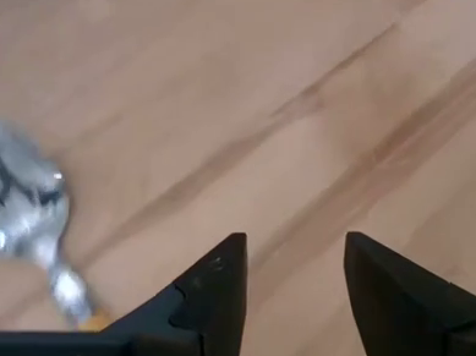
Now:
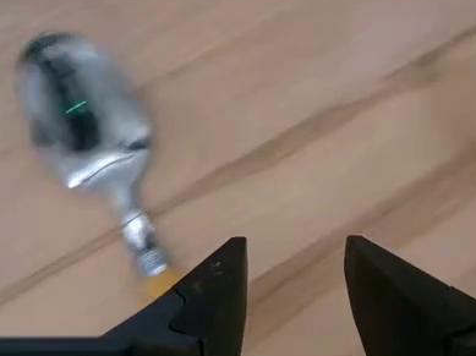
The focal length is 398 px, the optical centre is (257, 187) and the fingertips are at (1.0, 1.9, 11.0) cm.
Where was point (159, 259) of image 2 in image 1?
[89, 307]
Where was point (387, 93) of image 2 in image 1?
[280, 124]
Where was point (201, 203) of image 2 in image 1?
[124, 249]
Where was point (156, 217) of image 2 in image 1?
[81, 269]
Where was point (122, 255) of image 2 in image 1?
[53, 309]
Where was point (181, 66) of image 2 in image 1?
[89, 130]
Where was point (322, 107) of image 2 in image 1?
[223, 145]
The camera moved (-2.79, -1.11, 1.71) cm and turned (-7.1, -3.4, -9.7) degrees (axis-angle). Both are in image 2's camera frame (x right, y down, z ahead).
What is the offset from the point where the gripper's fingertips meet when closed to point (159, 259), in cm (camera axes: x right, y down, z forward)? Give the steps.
Same point in image 1: (89, 307)
Lens distortion: small
With the camera's turn undone = (89, 307) rotated by (7.1, 3.4, 9.7) degrees = (107, 227)
Disparity in x = 107 − 159 = -52 px
Pixels from centre = 107 − 257 = -150 px
Depth = (focal length × move right − pixels from centre × move ahead) ÷ disparity = (398 × (-2.79) − (-150) × 1.71) ÷ (-52) = (-1110.42 − (-256.5)) ÷ (-52) = -853.92 ÷ (-52) = 16.4 cm
Right of the camera = (x − centre x) × depth ÷ focal length = (159 − 257) × 16.4 ÷ 398 = -4.0 cm
Down from the camera = (y − centre y) × depth ÷ focal length = (259 − 187) × 16.4 ÷ 398 = 3.0 cm
From the fingertips = (right, down, depth) − fingertips = (-4.0, 3.0, 16.4) − (1.0, 1.9, 11.0) = (-5.0, 1.1, 5.4) cm
Is that point where the fingertips would close? no
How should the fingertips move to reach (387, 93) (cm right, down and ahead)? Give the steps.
Same point in image 1: (280, 124)
Lens distortion: small
With the camera's turn undone = (280, 124) rotated by (7.1, 3.4, 9.7) degrees = (320, 79)
Disparity in x = 320 − 387 = -67 px
Pixels from centre = 320 − 257 = 63 px
Depth = (focal length × move right − pixels from centre × move ahead) ÷ disparity = (398 × (-2.79) − 63 × 1.71) ÷ (-67) = (-1110.42 − 107.73) ÷ (-67) = -1218.15 ÷ (-67) = 18.2 cm
Right of the camera = (x − centre x) × depth ÷ focal length = (387 − 257) × 18.2 ÷ 398 = 5.9 cm
Down from the camera = (y − centre y) × depth ÷ focal length = (93 − 187) × 18.2 ÷ 398 = -4.3 cm
From the fingertips = (right, down, depth) − fingertips = (5.9, -4.3, 18.2) − (1.0, 1.9, 11.0) = (4.9, -6.2, 7.2) cm
Is that point where the fingertips would close? no
